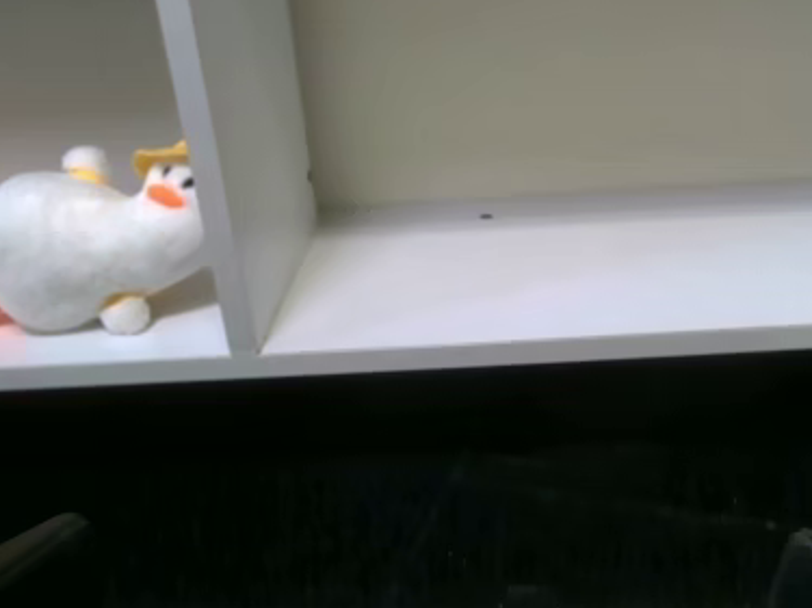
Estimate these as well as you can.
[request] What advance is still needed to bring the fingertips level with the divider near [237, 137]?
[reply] 0.23 m
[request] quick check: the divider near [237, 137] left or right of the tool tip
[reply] Left
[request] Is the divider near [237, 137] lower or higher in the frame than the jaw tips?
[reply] Higher
